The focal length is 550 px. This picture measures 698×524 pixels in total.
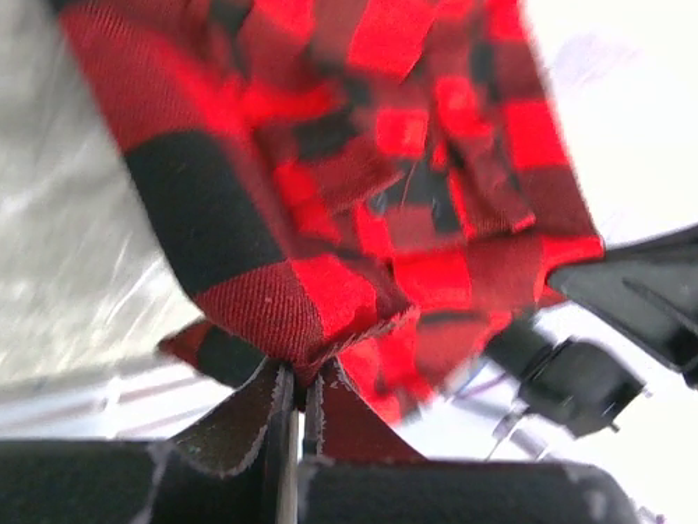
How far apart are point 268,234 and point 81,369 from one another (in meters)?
0.179

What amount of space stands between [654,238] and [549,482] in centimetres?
27.7

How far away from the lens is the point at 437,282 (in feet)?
0.803

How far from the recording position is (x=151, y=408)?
0.313 meters

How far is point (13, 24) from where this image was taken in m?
0.171

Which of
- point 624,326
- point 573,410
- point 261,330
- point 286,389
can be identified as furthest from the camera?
point 573,410

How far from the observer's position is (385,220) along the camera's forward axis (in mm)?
239

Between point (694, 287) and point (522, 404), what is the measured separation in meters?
0.301

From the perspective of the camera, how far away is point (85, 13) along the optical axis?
15.5 centimetres

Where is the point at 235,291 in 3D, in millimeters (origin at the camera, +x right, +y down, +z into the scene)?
(-27, 7, 127)

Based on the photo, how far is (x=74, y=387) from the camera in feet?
0.877

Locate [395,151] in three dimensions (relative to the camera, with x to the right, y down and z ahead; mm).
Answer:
(21, -49, 248)

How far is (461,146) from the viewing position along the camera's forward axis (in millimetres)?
276

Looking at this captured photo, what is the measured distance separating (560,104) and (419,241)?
25.6 cm

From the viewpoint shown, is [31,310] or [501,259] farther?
[501,259]

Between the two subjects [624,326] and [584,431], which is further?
[584,431]

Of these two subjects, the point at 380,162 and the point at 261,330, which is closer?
the point at 261,330

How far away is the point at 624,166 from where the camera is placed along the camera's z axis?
1.997ft

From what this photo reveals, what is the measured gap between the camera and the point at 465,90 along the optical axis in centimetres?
28.8

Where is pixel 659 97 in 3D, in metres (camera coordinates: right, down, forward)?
(0.314, -0.166, 0.565)

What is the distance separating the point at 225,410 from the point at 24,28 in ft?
0.508

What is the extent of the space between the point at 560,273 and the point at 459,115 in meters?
0.094

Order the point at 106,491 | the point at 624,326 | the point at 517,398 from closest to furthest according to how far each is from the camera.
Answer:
the point at 106,491 < the point at 624,326 < the point at 517,398
